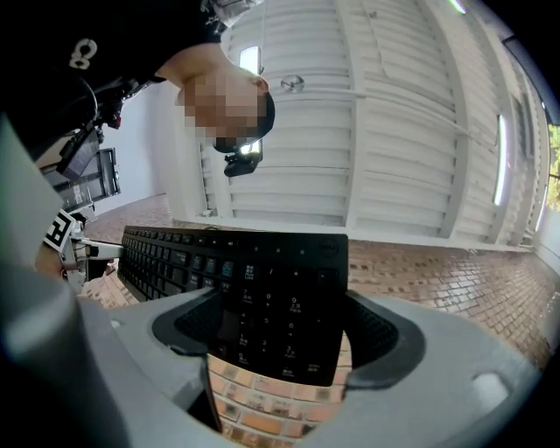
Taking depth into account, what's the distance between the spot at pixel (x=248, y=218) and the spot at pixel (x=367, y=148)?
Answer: Roughly 1.7 meters in a straight line.
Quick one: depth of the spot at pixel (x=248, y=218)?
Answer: I'd estimate 1.8 meters.
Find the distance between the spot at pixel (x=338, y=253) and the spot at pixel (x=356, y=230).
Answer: They're about 1.4 meters apart.
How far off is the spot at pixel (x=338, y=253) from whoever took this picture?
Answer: The spot at pixel (x=338, y=253) sits about 0.1 meters away.
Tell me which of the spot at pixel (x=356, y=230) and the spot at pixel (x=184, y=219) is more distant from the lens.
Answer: The spot at pixel (x=184, y=219) is further.
